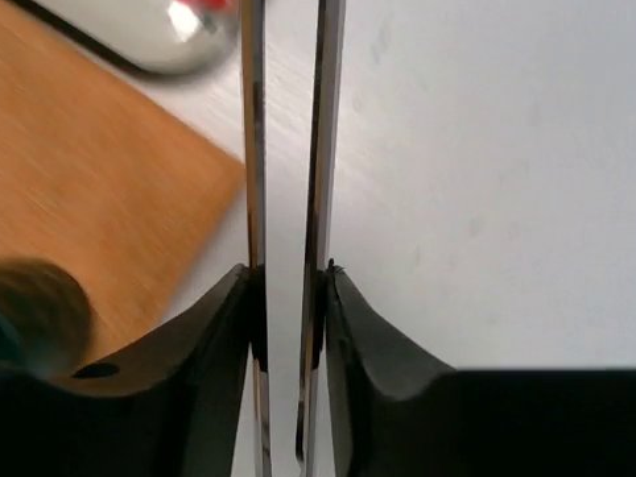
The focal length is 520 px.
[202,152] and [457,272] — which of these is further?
[457,272]

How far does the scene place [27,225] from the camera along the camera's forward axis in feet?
0.985

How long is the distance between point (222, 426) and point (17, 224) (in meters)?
0.259

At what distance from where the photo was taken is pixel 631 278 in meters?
0.338

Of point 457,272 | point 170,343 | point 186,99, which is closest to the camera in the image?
point 170,343

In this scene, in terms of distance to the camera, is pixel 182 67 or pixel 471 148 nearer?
pixel 182 67

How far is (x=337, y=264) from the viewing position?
32.5 cm

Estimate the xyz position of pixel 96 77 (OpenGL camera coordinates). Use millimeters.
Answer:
(-122, 89, -279)

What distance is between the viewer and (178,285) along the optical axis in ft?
0.972

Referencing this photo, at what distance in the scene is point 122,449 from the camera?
54 mm

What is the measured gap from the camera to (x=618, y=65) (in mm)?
320

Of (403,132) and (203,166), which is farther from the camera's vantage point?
(403,132)

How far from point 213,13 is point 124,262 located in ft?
0.507

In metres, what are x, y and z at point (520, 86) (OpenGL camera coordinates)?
(0.126, 0.095, -0.318)

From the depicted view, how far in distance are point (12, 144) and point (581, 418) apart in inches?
12.92

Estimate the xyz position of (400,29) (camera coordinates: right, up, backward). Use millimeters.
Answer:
(50, 127, -309)

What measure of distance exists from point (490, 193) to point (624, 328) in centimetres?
12.9

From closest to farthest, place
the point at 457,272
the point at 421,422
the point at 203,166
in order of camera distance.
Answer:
the point at 421,422 → the point at 203,166 → the point at 457,272

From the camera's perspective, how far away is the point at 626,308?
13.38 inches

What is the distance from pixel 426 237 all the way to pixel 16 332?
0.751ft

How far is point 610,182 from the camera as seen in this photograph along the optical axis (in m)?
0.329

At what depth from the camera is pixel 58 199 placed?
0.296 m

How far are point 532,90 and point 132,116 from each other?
240mm
